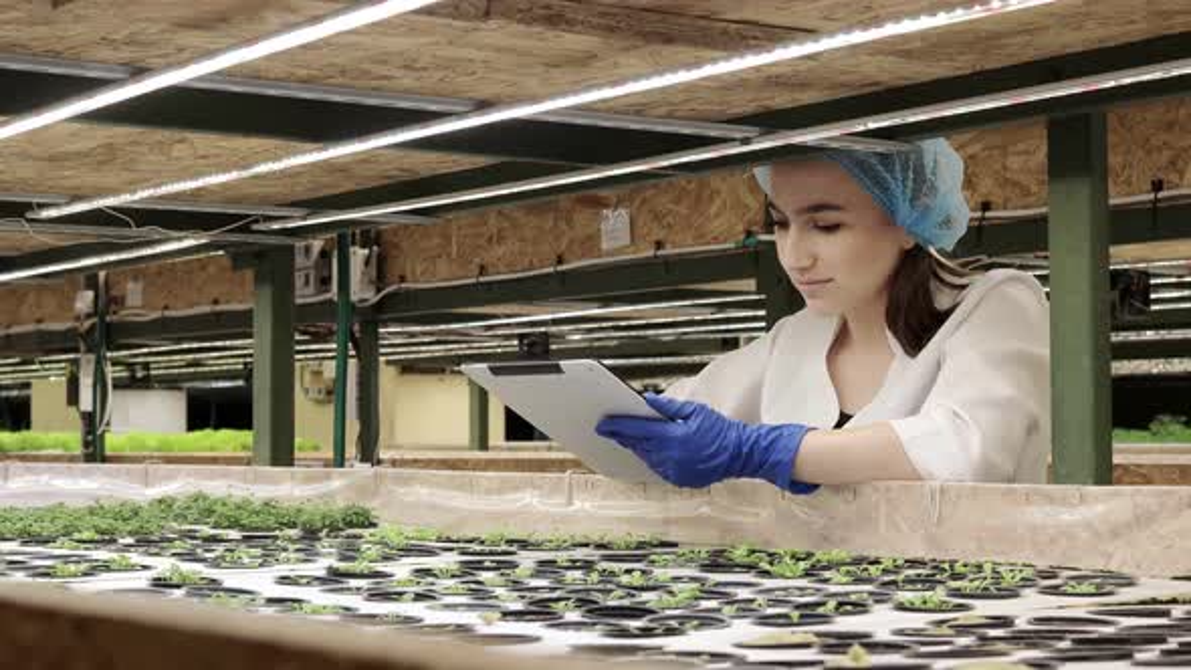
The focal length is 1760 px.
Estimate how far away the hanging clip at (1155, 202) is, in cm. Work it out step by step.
Edge pixels: (1155, 178), (1155, 230)
True size ≈ 20.3 cm
Size in pixels = 230 - 178 = 52 px
Depth = focal length * true size / size in pixels = 1760 * 20.3 / 52 = 687.1 cm
